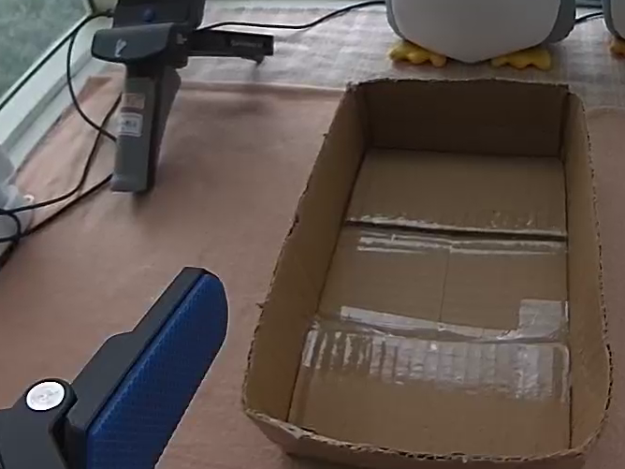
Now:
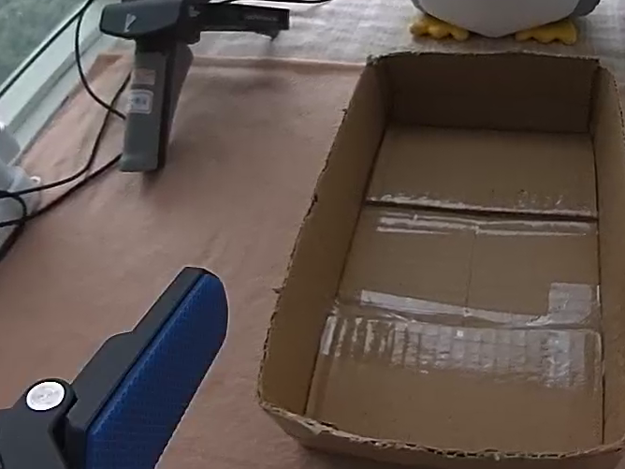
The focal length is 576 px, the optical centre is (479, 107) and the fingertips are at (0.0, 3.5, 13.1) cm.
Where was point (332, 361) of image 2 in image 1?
[313, 373]
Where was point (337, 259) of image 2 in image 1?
[317, 277]
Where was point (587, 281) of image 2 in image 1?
[556, 297]
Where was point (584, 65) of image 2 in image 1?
[554, 91]
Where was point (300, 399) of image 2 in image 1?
[283, 407]
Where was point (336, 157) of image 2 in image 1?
[316, 180]
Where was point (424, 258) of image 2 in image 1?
[401, 276]
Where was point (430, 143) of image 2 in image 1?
[408, 166]
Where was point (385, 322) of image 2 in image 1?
[362, 336]
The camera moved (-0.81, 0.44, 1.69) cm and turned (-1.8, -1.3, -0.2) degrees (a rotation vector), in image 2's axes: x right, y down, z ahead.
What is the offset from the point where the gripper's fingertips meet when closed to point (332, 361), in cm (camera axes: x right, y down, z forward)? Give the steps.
Match in image 1: (313, 373)
Lens distortion: too large to triangulate
Estimated depth: about 26.7 cm
Right of the camera: about -7.6 cm
Down from the camera: about 13.0 cm
From the fingertips = (right, down, depth) - fingertips = (-7.6, 13.0, 26.7) - (0.0, 3.5, 13.1) = (-7.6, 9.5, 13.6) cm
Would the fingertips close on that exact spot? no
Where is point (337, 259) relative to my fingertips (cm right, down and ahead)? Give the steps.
Match in image 1: (317, 277)
Lens distortion: too large to triangulate
Estimated depth: about 30.4 cm
Right of the camera: about -7.9 cm
Down from the camera: about 8.4 cm
From the fingertips = (right, down, depth) - fingertips = (-7.9, 8.4, 30.4) - (0.0, 3.5, 13.1) = (-7.9, 4.9, 17.3) cm
Would the fingertips close on that exact spot? no
